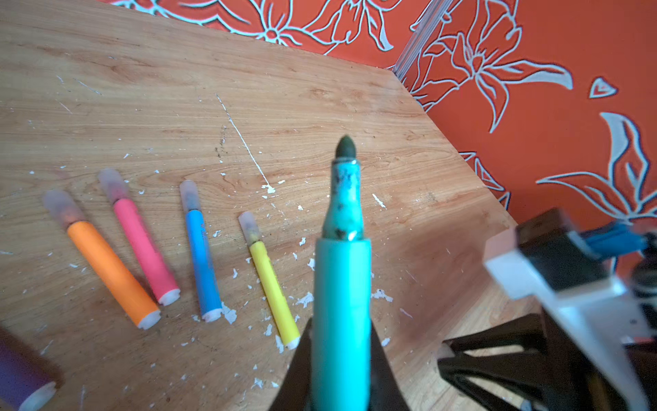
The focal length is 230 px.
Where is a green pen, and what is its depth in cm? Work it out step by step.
Location: (343, 281)
Opposite edges: (315, 272), (370, 274)
Apparent size = sqrt((370 - 315)^2 + (274 - 272)^2) = 55 px
True size ≈ 1.4 cm
Distance = focal length * true size / apparent size = 230 * 1.4 / 55 = 5.9 cm
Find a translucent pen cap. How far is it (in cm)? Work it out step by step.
Location: (113, 184)
Opposite edges: (104, 169), (121, 198)
Apparent size = sqrt((121 - 104)^2 + (198 - 169)^2) = 34 px
True size ≈ 3.2 cm
Distance = focal length * true size / apparent size = 230 * 3.2 / 34 = 21.6 cm
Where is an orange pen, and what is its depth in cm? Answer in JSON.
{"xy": [142, 310], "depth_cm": 17.3}
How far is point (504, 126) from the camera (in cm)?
60.7
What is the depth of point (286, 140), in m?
0.361
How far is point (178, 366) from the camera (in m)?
0.174
